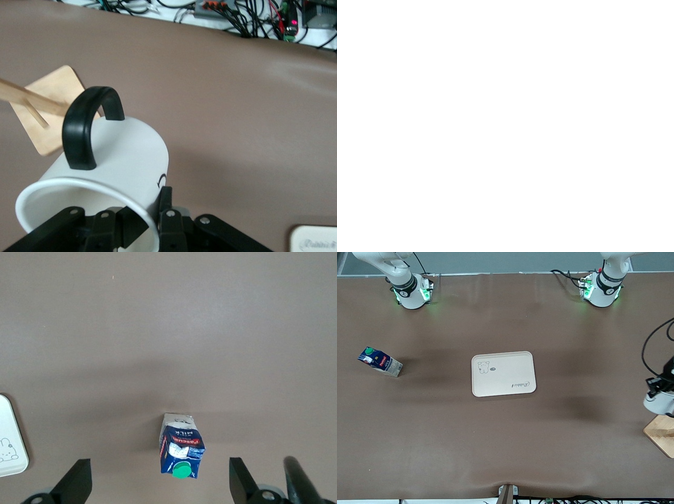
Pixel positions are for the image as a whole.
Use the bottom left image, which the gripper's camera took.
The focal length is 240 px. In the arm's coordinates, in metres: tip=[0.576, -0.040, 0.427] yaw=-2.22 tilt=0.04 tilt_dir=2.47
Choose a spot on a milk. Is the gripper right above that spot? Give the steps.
Milk: at (181, 445)
Spot straight below the gripper: (169, 373)
Gap right in the picture: about 0.022 m
Gap up in the picture: about -0.105 m
Picture right, in the arm's axes = (cos(yaw), sin(yaw)) = (cos(-2.22), sin(-2.22)) = (-0.605, -0.797)
Picture up, in the arm's axes = (-sin(yaw), cos(yaw)) = (0.797, -0.605)
Move = gap right * picture right + gap up * picture up = 0.022 * (-0.605, -0.797) + (-0.105) * (0.797, -0.605) = (-0.097, 0.046) m
Target = tip + move = (0.576, -0.040) + (-0.097, 0.046) = (0.479, 0.006) m
Distance to move = sqrt((-0.097)^2 + 0.046^2) = 0.107 m
Lined up (within 0.02 m)? 0.107 >= 0.02, so no
